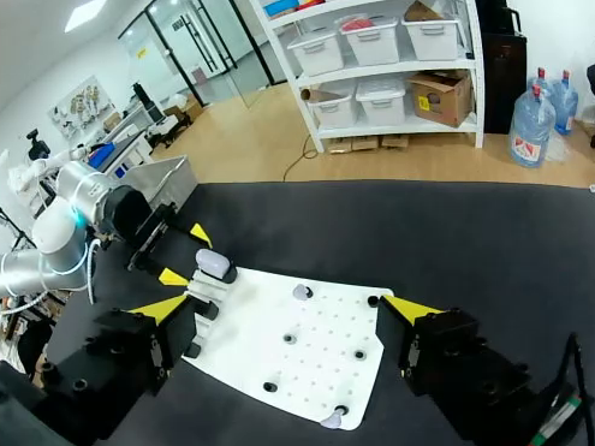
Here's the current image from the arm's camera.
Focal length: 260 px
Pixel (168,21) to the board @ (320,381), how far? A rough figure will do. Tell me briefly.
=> Straight line: 4.9 meters.
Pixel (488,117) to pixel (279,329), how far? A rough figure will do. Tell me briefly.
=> Straight line: 1.8 meters.
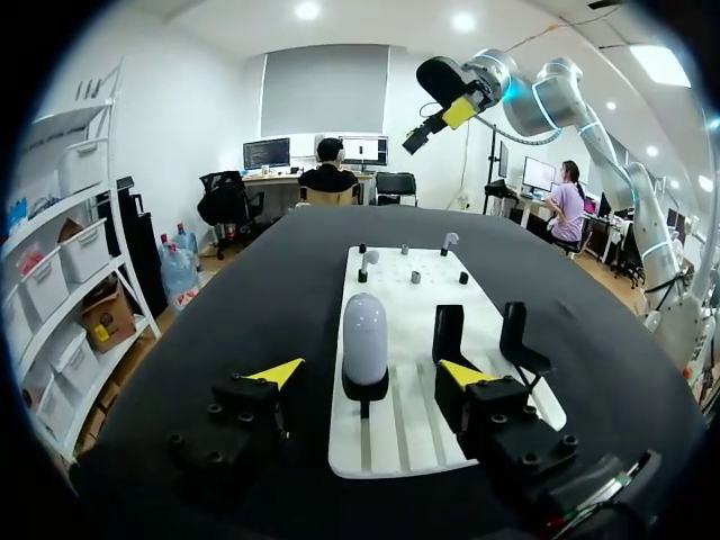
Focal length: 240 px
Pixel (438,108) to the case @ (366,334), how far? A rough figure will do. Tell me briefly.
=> Straight line: 3.1 meters.
